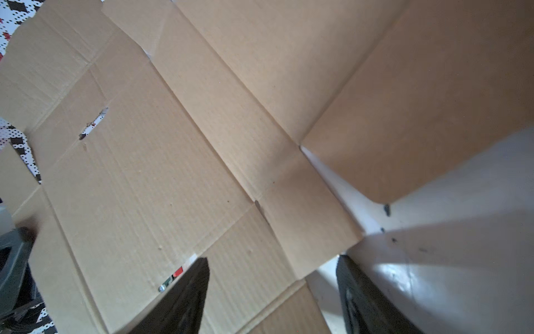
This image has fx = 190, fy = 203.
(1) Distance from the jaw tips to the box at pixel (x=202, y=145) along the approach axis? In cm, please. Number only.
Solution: 7.1
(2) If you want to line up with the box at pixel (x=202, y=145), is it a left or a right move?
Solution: left
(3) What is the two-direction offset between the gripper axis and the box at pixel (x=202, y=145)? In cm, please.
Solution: 4.9 left / 3.5 up
